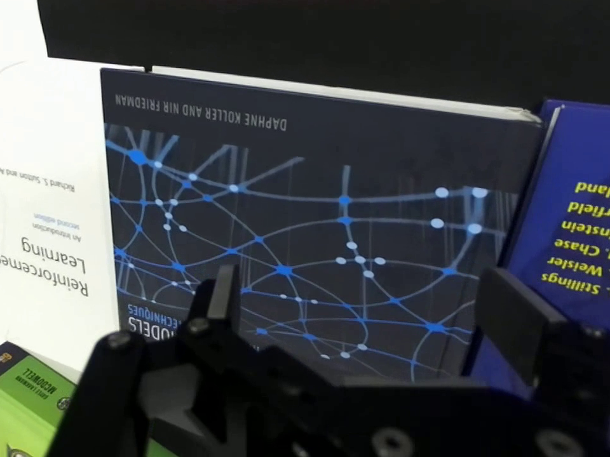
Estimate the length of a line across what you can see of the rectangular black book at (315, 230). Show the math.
True size ≈ 21.4 cm
Endpoints: (110, 207), (498, 252)
Size in pixels = √((498 - 110)² + (252 - 207)²) = 391 px
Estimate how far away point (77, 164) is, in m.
0.28
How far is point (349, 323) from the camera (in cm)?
23.3
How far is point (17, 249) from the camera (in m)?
0.34
